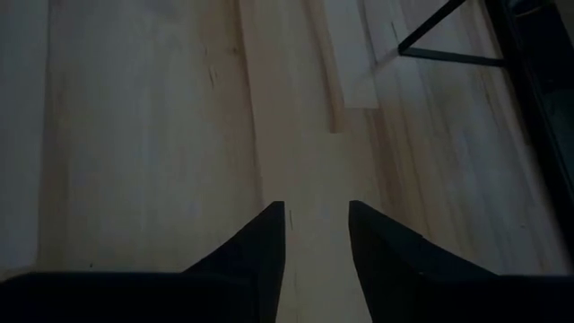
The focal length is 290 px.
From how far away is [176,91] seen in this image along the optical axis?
0.724ft

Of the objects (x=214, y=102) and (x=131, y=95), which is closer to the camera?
(x=131, y=95)

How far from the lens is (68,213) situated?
0.576ft

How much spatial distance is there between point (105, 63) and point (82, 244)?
125mm

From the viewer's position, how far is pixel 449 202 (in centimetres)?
30.0

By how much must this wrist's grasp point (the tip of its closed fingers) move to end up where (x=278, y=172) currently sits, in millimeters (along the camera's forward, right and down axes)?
(126, -20, -11)

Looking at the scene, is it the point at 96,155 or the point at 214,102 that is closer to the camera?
the point at 96,155

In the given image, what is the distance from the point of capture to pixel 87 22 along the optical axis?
8.22 inches

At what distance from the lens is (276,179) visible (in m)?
0.233

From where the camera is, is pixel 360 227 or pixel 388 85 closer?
pixel 360 227

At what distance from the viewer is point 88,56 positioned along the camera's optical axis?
203 mm

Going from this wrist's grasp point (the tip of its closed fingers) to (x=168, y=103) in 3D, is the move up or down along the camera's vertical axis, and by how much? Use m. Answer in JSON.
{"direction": "up", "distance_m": 0.063}

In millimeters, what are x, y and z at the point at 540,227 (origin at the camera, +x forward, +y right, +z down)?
(347, 302, 78)

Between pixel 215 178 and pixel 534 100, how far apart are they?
17.19 inches

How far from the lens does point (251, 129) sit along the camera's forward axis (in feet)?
0.775

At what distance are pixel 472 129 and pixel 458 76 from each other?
0.232 ft

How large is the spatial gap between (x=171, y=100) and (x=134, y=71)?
3.3 centimetres

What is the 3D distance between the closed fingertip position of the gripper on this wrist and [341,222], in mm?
143

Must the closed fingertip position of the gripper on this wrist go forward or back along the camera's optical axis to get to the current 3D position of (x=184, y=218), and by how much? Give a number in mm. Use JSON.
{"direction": "forward", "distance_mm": 91}

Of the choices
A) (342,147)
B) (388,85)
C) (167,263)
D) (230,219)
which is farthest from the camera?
(388,85)

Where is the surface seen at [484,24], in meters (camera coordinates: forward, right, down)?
(0.420, 0.284, -0.202)

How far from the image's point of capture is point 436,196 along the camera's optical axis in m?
0.295

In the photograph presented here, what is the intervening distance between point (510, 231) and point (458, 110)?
14.9 cm

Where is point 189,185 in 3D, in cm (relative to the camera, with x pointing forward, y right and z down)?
(20.7, -7.1, 1.6)

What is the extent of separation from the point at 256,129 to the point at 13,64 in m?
0.163

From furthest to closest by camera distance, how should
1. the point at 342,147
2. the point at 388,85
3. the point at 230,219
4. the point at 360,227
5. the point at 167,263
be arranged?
the point at 388,85 > the point at 342,147 > the point at 230,219 > the point at 167,263 > the point at 360,227

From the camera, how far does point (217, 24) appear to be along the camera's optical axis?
0.819ft
